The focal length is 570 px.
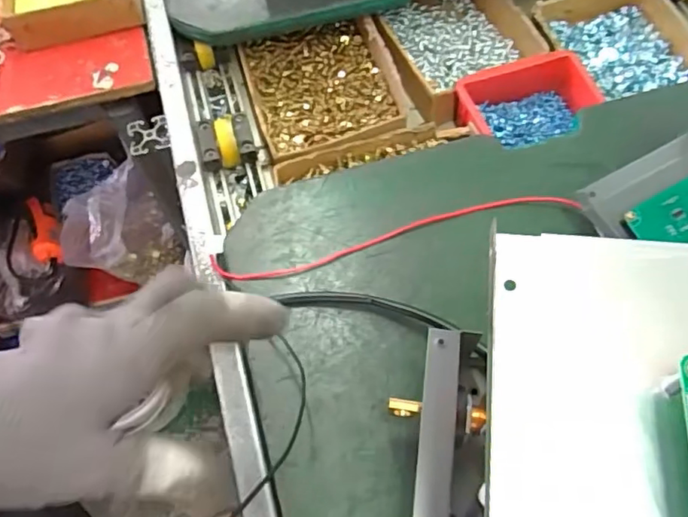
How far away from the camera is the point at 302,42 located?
66.5 centimetres

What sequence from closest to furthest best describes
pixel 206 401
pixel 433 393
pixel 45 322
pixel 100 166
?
pixel 45 322 < pixel 433 393 < pixel 100 166 < pixel 206 401

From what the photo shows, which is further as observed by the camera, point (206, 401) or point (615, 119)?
point (206, 401)

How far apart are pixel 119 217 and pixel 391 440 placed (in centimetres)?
52.3

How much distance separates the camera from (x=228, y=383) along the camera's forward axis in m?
0.423

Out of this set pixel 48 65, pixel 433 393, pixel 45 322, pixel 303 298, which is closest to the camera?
pixel 45 322

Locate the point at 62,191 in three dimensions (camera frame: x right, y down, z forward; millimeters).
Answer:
(-463, -111, 936)

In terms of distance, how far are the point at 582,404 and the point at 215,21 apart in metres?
0.529

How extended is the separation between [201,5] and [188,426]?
0.840 m

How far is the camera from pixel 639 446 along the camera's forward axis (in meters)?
0.200

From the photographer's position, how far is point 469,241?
1.527 feet

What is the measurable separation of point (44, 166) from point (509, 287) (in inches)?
36.57

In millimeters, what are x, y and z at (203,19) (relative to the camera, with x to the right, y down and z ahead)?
(-146, -248, 592)

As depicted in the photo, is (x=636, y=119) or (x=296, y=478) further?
(x=636, y=119)

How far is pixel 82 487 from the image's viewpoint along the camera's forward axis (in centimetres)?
21.1

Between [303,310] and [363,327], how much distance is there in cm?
4.8

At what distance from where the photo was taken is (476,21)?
0.682 m

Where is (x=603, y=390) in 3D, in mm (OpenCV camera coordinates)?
(97, 49, 211)

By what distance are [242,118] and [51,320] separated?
383mm

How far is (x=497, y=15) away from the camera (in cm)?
71.3

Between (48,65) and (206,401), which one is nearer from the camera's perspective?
(48,65)

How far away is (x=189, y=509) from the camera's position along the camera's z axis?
1102 mm

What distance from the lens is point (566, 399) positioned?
0.213 meters
